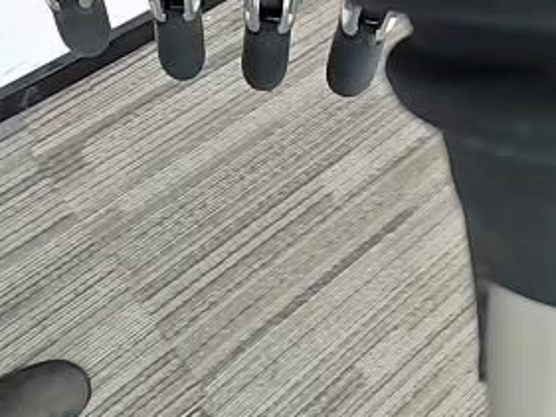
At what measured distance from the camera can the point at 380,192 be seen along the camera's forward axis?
0.753m

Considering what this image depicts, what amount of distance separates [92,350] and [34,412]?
79 millimetres

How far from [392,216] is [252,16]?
597 millimetres

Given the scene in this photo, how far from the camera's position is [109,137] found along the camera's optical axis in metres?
0.626

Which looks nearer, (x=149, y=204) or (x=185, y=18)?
(x=185, y=18)

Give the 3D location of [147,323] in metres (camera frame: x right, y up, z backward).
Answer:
(-0.130, -0.114, -0.604)

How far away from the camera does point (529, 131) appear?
0.061 meters

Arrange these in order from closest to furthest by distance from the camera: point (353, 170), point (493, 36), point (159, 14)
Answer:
point (493, 36), point (159, 14), point (353, 170)

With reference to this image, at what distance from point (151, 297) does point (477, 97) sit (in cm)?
57.6

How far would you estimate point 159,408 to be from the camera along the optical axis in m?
0.592

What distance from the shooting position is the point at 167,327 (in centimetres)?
61.1

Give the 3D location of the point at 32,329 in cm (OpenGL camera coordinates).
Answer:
(-22.8, -11.2, -55.5)

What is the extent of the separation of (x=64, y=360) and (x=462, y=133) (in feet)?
1.841

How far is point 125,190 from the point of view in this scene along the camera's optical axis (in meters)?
0.622

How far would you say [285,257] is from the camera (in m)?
0.681

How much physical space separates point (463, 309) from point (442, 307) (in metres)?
0.032

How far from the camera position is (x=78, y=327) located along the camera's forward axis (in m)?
0.574

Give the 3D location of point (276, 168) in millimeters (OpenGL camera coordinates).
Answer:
(-4, 44, -700)

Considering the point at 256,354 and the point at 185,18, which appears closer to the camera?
the point at 185,18

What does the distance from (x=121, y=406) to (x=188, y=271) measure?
5.76 inches

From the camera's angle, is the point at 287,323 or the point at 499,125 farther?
the point at 287,323

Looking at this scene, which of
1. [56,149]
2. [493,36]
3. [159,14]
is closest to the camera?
[493,36]

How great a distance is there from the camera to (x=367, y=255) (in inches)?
28.58
